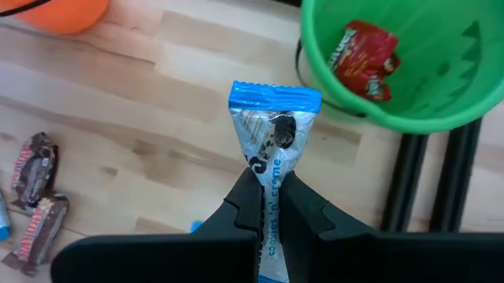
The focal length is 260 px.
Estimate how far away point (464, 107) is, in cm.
18.8
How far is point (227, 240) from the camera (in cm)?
3.4
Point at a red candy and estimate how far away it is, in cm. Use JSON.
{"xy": [364, 48], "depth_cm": 27.1}
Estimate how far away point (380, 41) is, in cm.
26.5
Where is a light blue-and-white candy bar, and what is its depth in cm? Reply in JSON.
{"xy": [274, 134], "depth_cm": 9.1}
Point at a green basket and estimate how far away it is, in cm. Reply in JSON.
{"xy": [394, 54], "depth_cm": 28.1}
